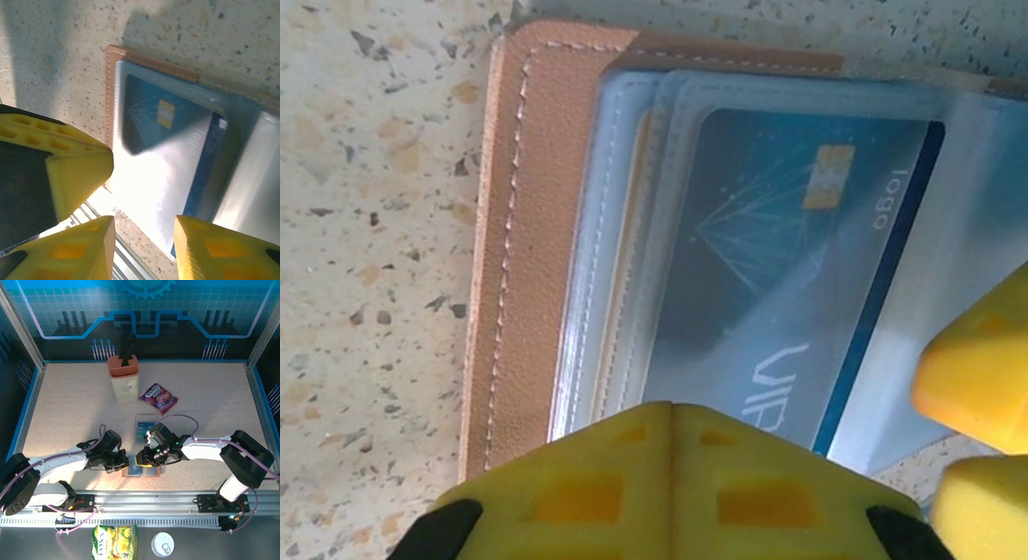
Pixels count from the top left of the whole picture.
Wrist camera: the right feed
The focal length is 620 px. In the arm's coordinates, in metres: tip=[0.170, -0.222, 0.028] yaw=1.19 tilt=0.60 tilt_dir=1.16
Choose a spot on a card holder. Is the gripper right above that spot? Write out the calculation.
Card holder: pixel (525, 231)
Where the gripper would land: (639, 401)
Gap right in the image: about -0.013 m
Gap up in the image: about 0.032 m
Image right, in the arm's axes = (cos(yaw), sin(yaw)) = (cos(1.19), sin(1.19)) = (0.372, 0.928)
Image up, in the arm's axes = (-sin(yaw), cos(yaw)) = (-0.928, 0.372)
Move = gap right * image right + gap up * image up = -0.013 * (0.372, 0.928) + 0.032 * (-0.928, 0.372) = (-0.035, 0.000) m
Goal = tip + move = (0.170, -0.222) + (-0.035, 0.000) = (0.135, -0.222) m
Distance to move = sqrt((-0.035)^2 + 0.000^2) = 0.035 m
Lined up (within 0.02 m)? 0.035 >= 0.02, so no
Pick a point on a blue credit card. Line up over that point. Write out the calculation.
Blue credit card: pixel (788, 264)
Where the gripper would land: (639, 401)
Gap right in the image: about 0.028 m
Gap up in the image: about 0.018 m
Image right, in the arm's axes = (cos(yaw), sin(yaw)) = (cos(1.19), sin(1.19)) = (0.372, 0.928)
Image up, in the arm's axes = (-sin(yaw), cos(yaw)) = (-0.928, 0.372)
Move = gap right * image right + gap up * image up = 0.028 * (0.372, 0.928) + 0.018 * (-0.928, 0.372) = (-0.006, 0.033) m
Goal = tip + move = (0.170, -0.222) + (-0.006, 0.033) = (0.164, -0.189) m
Distance to move = sqrt((-0.006)^2 + 0.033^2) = 0.034 m
Lined up before the move (within 0.02 m)? 0.034 >= 0.02, so no
